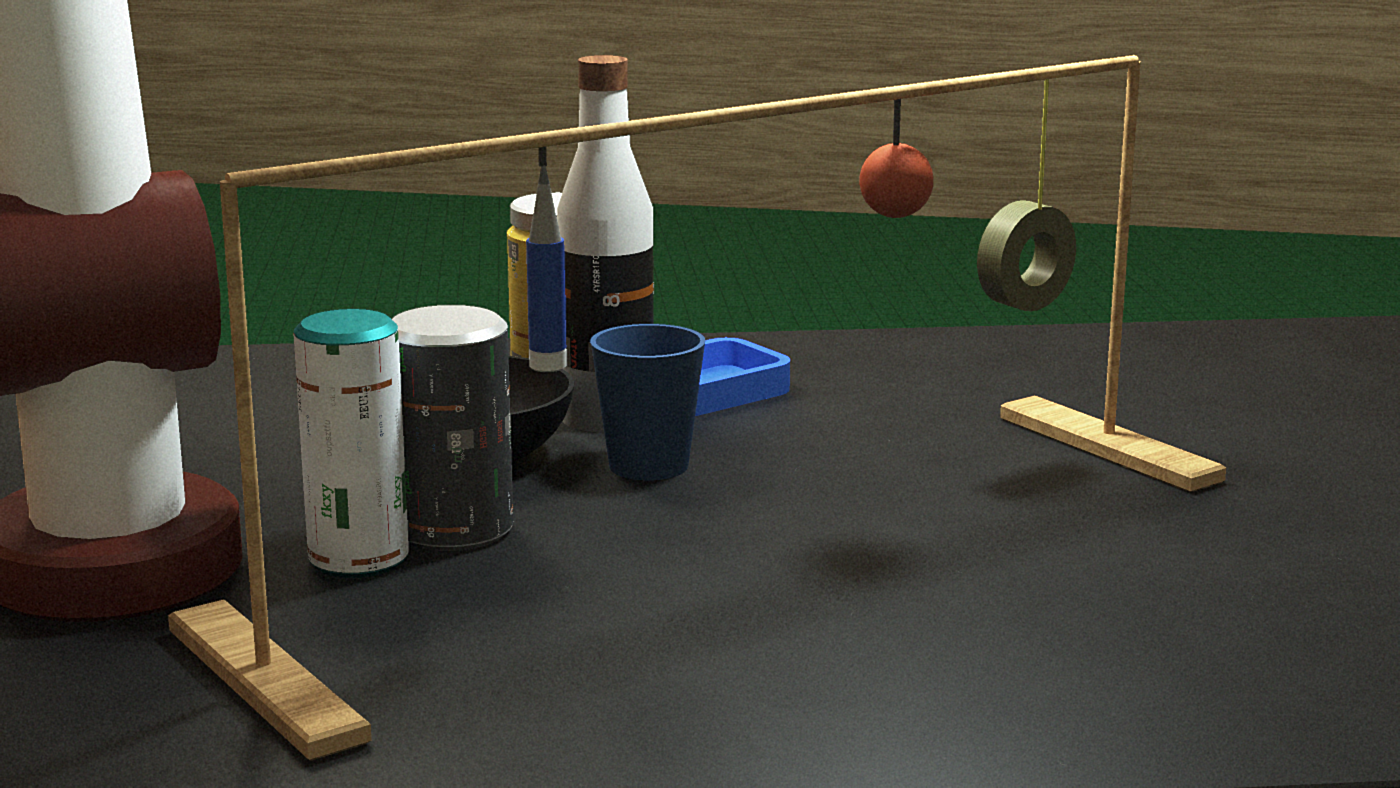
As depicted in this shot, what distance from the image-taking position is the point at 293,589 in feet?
3.46

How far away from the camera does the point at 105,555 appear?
1.01m

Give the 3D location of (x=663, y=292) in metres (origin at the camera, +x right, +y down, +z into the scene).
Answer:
(-0.074, -0.207, 4.136)

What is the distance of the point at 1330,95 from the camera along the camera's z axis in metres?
4.52

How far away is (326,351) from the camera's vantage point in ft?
3.36

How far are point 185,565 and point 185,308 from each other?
0.13m

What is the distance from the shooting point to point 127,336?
3.262 feet

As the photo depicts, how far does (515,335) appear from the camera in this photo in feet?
4.44

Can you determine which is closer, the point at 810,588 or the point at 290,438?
the point at 810,588

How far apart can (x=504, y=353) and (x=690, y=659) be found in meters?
0.21

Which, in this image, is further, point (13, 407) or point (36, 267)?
point (13, 407)

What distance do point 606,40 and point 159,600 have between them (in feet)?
12.73

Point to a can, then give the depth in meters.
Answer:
(352, 442), 1.039 meters

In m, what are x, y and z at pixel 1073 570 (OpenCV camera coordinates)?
(0.198, 0.094, 1.078)

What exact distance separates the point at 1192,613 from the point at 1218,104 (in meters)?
3.74

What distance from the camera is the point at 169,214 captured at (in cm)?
100.0

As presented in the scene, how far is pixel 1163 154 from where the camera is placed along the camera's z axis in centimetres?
462.6

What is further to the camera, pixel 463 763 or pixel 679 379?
pixel 679 379
